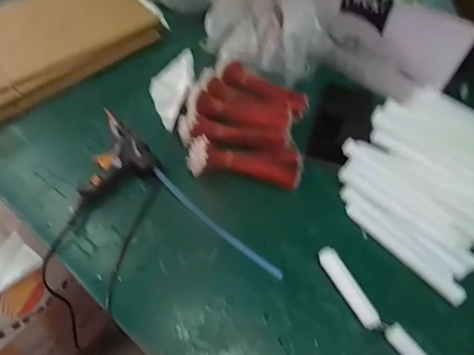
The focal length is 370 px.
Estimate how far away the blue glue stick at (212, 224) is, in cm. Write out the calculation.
Opposite edges: (153, 172), (281, 280)
True size ~ 20.0 cm
Size in the image = sqrt((281 - 153)**2 + (280 - 172)**2) = 167 px
Distance = focal length * true size / size in the image = 370 * 20.0 / 167 = 44.3 cm
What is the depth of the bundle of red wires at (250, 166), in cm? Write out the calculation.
Opposite edges: (187, 154), (301, 170)
True size ~ 14.3 cm
Size in the image = sqrt((301 - 187)**2 + (170 - 154)**2) = 115 px
Distance = focal length * true size / size in the image = 370 * 14.3 / 115 = 46.0 cm
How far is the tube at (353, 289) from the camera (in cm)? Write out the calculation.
Opposite edges: (321, 249), (378, 331)
True size ~ 10.8 cm
Size in the image = sqrt((378 - 321)**2 + (331 - 249)**2) = 100 px
Distance = focal length * true size / size in the image = 370 * 10.8 / 100 = 40.0 cm
